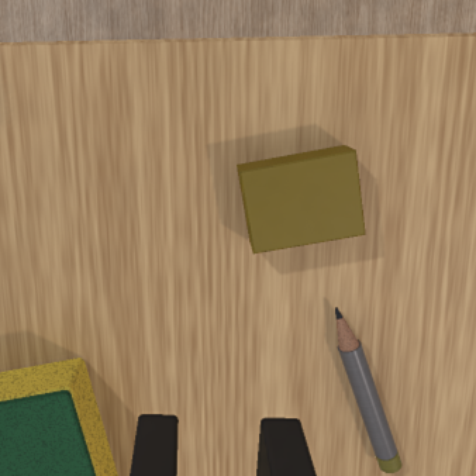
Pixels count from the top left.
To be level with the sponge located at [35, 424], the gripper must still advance 12 cm.
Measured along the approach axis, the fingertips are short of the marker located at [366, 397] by 15 cm.
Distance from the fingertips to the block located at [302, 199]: 15 cm.
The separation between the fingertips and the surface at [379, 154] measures 20 cm.
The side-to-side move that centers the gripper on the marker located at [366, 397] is 10 cm to the right.
